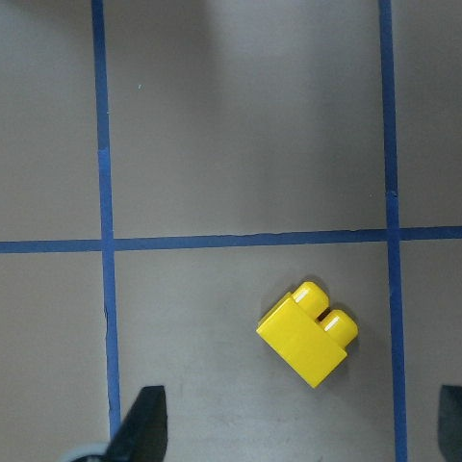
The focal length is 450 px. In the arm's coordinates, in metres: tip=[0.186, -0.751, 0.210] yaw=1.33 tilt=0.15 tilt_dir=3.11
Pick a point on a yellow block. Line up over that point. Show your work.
Yellow block: pixel (310, 344)
Spot straight below the gripper: (297, 315)
Offset right in the image ≈ 0.009 m
Offset up in the image ≈ -0.021 m
Image right, in the arm's axes = (cos(yaw), sin(yaw)) = (cos(1.33), sin(1.33)) = (0.238, 0.971)
Image up, in the arm's axes = (-sin(yaw), cos(yaw)) = (-0.971, 0.238)
Move = offset right · image right + offset up · image up = 0.009 · (0.238, 0.971) + (-0.021) · (-0.971, 0.238) = (0.023, 0.004) m
Target = tip + move = (0.186, -0.751) + (0.023, 0.004) = (0.209, -0.747) m
Length of the move = √(0.023² + 0.004²) = 0.023 m
Lined up before moving (within 0.02 m)? 0.023 ≥ 0.02, so no
